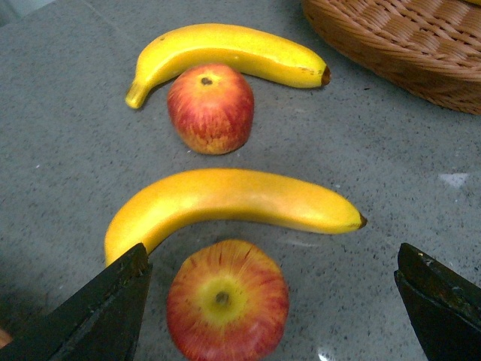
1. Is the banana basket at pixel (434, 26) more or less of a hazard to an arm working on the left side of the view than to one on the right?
less
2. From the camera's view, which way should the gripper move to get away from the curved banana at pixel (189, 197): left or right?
right
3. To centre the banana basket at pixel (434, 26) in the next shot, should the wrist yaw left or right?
right
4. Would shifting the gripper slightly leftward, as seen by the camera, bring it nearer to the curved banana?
yes
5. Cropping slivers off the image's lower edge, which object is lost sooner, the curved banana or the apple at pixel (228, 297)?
the apple
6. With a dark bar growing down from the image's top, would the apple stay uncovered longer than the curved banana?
yes
